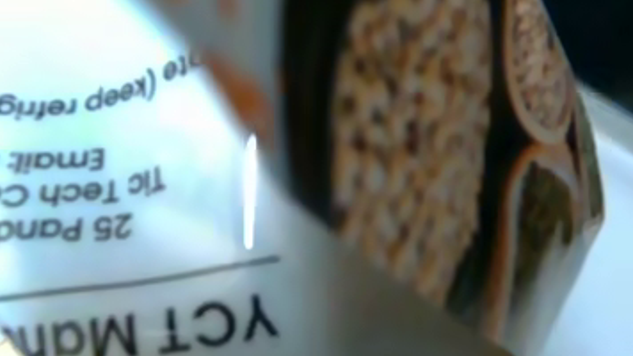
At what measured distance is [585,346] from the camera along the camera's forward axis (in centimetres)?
53.9

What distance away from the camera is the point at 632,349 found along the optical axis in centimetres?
51.5

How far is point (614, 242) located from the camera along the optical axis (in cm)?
47.9

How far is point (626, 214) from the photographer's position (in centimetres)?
46.5

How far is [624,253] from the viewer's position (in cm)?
47.8

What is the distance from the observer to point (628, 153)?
18.52 inches

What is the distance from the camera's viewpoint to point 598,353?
1.759ft
